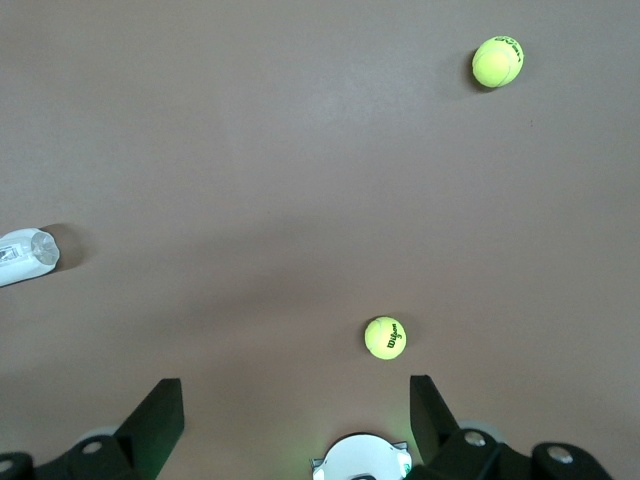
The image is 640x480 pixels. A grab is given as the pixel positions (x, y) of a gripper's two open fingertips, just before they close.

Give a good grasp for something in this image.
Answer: [[483, 34], [503, 92]]

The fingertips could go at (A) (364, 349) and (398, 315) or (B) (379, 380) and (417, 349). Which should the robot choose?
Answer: A

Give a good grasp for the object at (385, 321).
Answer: [[360, 344], [408, 327]]

